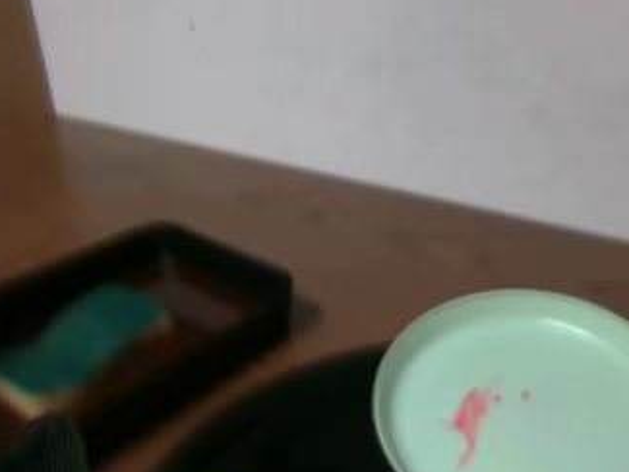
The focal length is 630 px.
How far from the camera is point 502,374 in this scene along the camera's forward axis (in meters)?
0.394

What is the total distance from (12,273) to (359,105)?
1.266 feet

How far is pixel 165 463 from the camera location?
1.204ft

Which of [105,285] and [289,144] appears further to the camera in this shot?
[289,144]

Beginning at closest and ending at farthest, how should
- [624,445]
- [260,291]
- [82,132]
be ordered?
[624,445] → [260,291] → [82,132]

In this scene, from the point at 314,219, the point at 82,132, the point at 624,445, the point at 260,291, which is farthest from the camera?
the point at 82,132

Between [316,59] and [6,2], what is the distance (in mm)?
526

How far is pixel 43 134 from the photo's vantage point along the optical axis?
37.89 inches

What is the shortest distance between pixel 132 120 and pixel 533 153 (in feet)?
1.975

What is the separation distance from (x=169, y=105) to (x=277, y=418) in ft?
1.973

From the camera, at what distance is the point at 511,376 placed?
39.2 cm

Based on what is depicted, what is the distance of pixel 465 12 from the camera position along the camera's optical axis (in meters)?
0.589

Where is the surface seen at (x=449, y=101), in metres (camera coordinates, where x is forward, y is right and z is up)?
(0.636, 0.141, 0.139)

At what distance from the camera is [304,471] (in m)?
0.362

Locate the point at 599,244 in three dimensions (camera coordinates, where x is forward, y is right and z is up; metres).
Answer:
(0.581, 0.275, -0.008)

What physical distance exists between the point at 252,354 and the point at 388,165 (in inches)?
12.98

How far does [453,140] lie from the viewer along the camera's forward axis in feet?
2.138

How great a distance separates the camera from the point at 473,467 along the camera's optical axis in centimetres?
34.6

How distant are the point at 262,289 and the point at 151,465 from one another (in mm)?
162

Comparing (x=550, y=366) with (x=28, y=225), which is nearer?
(x=550, y=366)

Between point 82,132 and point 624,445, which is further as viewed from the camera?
point 82,132

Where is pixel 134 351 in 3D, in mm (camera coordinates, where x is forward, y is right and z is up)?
(454, -124, -80)

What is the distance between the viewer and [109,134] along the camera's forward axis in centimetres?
95.1
